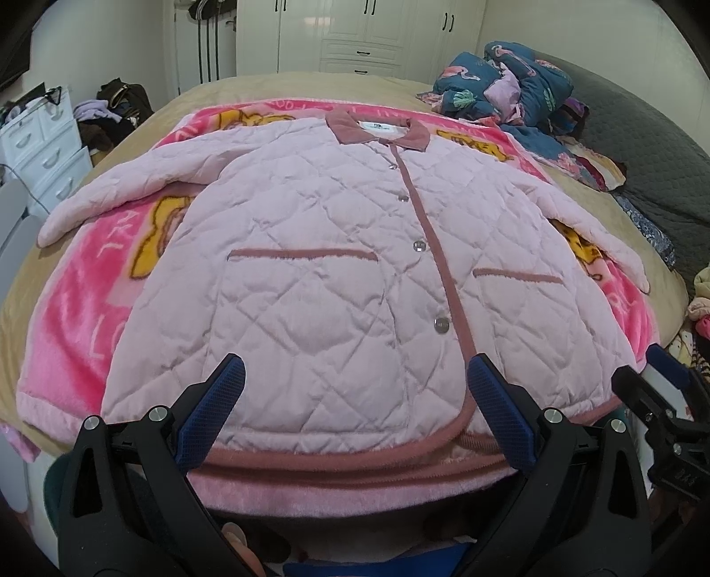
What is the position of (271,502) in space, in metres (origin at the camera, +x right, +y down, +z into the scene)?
(-0.063, 0.166, 0.150)

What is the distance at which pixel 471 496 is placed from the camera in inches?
6.88

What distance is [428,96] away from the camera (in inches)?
40.13

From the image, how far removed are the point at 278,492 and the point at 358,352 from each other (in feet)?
0.424

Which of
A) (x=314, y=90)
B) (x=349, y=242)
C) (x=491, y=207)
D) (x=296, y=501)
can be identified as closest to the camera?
(x=296, y=501)

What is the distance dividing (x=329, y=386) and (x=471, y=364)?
105mm

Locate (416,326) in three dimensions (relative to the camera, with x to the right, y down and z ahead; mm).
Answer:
(52, 37, 221)

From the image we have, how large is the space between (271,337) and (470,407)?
0.159 m

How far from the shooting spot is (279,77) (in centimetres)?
115.2

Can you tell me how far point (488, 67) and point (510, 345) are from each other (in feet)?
4.343

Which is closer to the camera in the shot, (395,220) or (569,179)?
(395,220)

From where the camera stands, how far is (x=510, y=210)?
1.262 feet

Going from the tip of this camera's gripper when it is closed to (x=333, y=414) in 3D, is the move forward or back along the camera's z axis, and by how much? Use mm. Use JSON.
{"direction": "forward", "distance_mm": 40}

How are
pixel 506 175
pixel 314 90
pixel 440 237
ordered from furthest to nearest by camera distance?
pixel 314 90 > pixel 506 175 > pixel 440 237

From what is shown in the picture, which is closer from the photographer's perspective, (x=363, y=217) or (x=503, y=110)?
(x=363, y=217)

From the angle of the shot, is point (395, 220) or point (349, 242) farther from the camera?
point (395, 220)

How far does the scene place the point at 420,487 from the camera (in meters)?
0.170

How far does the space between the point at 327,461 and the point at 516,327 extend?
199 mm

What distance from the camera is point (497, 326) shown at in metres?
0.226

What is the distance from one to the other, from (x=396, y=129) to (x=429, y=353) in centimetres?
55.3

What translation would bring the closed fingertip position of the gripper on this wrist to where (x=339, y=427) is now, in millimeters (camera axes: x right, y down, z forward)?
(-10, 64, 37)

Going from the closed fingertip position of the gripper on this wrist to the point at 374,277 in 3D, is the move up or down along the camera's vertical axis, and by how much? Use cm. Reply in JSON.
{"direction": "up", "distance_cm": 4.0}

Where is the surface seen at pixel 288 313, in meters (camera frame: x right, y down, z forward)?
(-0.052, 0.024, 0.209)

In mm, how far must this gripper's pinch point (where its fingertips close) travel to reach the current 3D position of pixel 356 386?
65

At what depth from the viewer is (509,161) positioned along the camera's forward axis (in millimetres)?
593

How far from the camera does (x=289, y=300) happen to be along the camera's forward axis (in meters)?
0.216

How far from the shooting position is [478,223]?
1.119ft
